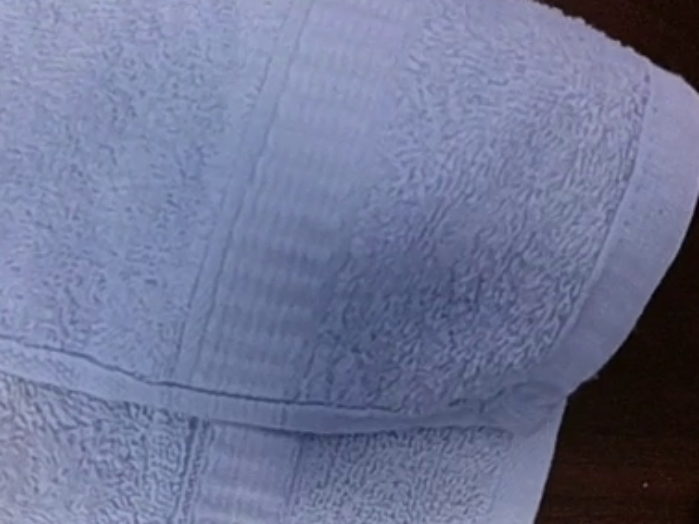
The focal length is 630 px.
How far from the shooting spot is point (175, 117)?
118 mm

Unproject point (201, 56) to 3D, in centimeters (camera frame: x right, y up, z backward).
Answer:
(-2.9, 4.1, -11.8)

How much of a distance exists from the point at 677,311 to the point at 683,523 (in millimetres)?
65

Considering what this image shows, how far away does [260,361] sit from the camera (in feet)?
0.399

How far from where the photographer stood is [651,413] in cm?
15.7

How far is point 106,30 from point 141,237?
4.4cm

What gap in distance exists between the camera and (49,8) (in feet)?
0.376

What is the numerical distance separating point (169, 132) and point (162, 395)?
5.2 centimetres

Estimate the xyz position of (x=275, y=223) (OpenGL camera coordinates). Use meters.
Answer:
(-0.014, 0.007, -0.120)

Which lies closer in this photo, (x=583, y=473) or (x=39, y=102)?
(x=39, y=102)

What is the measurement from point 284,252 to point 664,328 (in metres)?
0.109

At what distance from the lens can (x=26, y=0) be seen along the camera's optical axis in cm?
11.4

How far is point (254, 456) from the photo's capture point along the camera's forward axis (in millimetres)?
124

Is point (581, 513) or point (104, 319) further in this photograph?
point (581, 513)

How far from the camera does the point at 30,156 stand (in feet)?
0.373

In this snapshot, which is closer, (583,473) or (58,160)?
(58,160)

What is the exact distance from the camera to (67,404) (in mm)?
114

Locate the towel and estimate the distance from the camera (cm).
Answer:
[210,226], 11.9 cm
